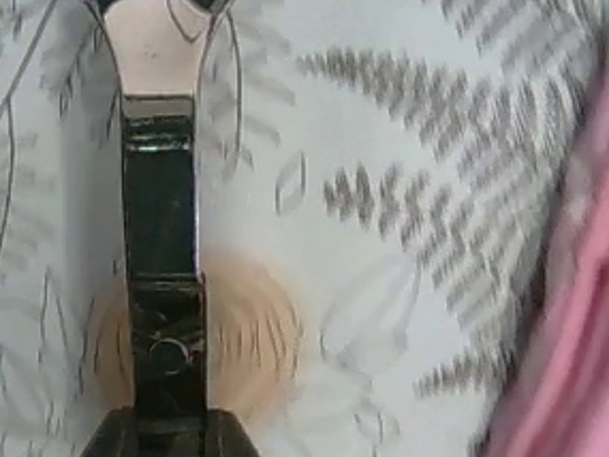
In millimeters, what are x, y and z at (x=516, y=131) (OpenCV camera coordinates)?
(36, -16, 155)

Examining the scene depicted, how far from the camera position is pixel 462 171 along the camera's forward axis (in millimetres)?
155

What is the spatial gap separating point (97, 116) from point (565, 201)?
0.084 metres

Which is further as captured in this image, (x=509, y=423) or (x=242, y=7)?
(x=509, y=423)

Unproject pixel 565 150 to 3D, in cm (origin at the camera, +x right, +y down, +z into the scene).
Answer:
(4.5, -1.3, 15.8)

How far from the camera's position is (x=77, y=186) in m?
0.141

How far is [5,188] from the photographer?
13.8 centimetres

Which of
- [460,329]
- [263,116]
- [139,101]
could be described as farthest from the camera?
[460,329]

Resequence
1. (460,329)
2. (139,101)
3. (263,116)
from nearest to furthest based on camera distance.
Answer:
(139,101)
(263,116)
(460,329)

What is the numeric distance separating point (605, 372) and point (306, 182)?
0.222ft

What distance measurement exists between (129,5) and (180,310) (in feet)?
0.150

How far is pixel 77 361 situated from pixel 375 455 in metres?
0.063

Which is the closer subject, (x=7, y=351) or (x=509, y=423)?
(x=7, y=351)

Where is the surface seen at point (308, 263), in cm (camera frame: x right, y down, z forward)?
(0.0, 0.7, 15.4)

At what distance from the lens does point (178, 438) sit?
0.443 ft

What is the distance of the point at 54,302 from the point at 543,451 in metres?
0.099

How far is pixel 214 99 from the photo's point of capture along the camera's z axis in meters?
0.142

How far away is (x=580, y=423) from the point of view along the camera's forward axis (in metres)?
0.167

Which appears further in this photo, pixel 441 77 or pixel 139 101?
pixel 441 77

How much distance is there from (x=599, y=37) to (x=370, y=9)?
4.0 cm

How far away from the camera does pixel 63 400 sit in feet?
0.497

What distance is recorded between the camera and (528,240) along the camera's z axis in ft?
0.531

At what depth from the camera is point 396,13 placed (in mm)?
144
